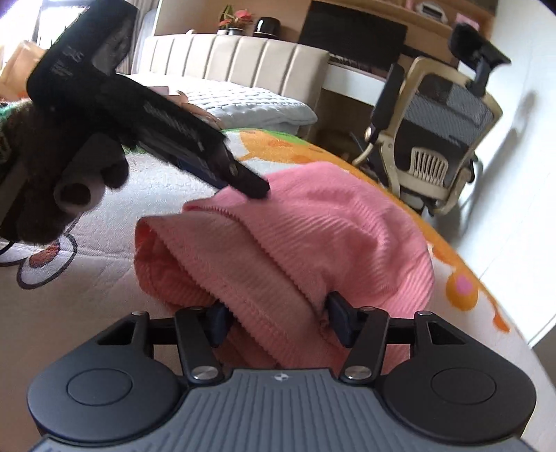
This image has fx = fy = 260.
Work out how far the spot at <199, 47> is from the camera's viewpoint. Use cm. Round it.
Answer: Roughly 129 cm.
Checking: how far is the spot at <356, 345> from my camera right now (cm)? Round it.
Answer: The camera is 7 cm from the spot at <356, 345>.
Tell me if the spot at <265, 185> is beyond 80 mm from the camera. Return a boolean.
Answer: True
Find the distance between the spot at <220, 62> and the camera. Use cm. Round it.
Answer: The depth is 130 cm.
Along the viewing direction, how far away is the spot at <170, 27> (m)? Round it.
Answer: That's 1.48 m.
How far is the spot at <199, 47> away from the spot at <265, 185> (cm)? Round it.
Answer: That's roughly 172 cm.
